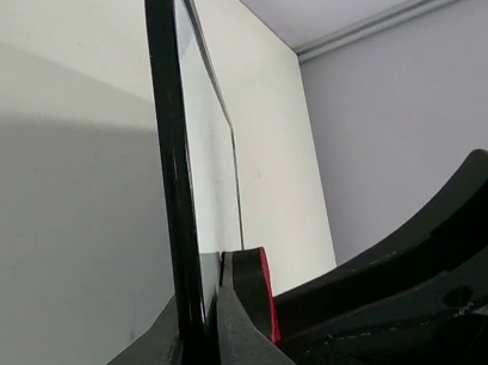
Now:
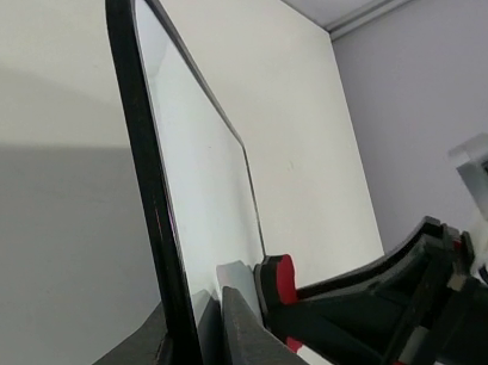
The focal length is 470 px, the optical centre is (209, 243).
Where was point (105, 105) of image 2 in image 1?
[86, 85]
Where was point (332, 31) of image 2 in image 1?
[300, 54]
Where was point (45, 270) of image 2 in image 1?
[15, 243]
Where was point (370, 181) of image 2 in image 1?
[327, 201]
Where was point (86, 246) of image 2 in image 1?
[58, 224]
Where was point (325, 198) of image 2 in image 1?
[288, 210]
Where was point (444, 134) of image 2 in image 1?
[399, 160]
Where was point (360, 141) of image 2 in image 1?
[320, 161]
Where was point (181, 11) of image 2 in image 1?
hidden
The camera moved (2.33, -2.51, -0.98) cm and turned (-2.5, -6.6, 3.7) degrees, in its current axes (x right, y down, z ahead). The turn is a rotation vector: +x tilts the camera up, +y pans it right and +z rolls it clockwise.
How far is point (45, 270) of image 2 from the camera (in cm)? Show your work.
Same point in image 1: (15, 243)
Lens distortion: small
With the camera's turn undone = (15, 243) rotated by (2.5, 6.6, -3.7) degrees = (75, 233)
Parallax in y = 233 - 270 = -37 px
Pixels from centre = 233 - 243 = -10 px
Depth = (focal length * move down - pixels from centre * move ahead) / parallax = (470 * (-2.51) - (-10) * (-0.98)) / (-37) = (-1179.7 - 9.8) / (-37) = -1189.5 / (-37) = 32.1 cm
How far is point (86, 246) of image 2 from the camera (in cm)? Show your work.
Same point in image 1: (58, 224)
Lens distortion: small
With the camera's turn undone = (58, 224) rotated by (2.5, 6.6, -3.7) degrees = (114, 212)
Parallax in y = 212 - 246 = -34 px
Pixels from centre = 212 - 243 = -31 px
Depth = (focal length * move down - pixels from centre * move ahead) / parallax = (470 * (-2.51) - (-31) * (-0.98)) / (-34) = (-1179.7 - 30.38) / (-34) = -1210.08 / (-34) = 35.6 cm
